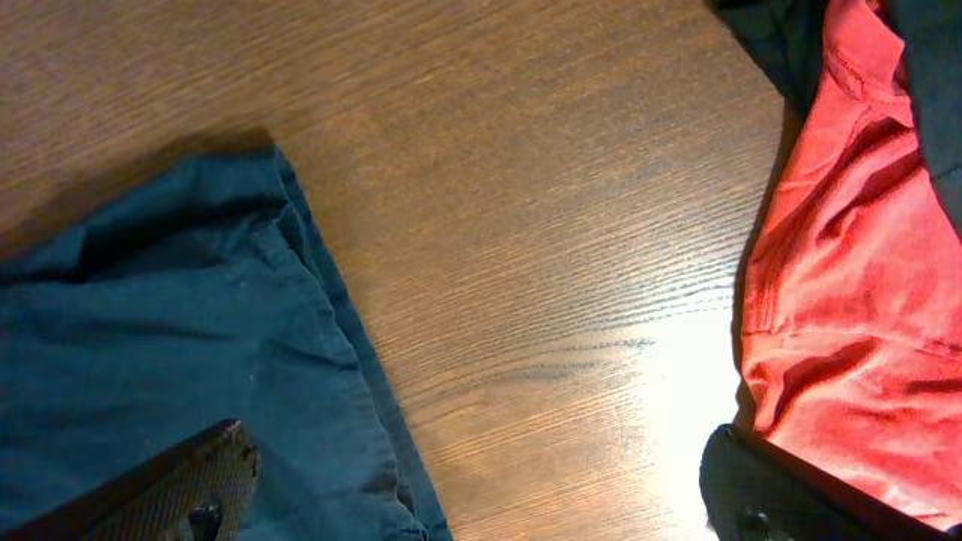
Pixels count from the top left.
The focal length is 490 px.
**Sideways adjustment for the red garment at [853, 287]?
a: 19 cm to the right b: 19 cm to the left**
a

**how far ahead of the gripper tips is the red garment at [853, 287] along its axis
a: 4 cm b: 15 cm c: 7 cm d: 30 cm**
b

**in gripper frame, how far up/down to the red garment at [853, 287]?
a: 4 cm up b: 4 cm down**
b

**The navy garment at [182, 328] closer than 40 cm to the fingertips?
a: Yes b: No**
a

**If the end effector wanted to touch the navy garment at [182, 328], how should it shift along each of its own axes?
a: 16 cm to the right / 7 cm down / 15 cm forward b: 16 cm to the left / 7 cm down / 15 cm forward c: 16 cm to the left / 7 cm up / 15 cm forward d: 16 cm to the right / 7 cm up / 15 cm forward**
b

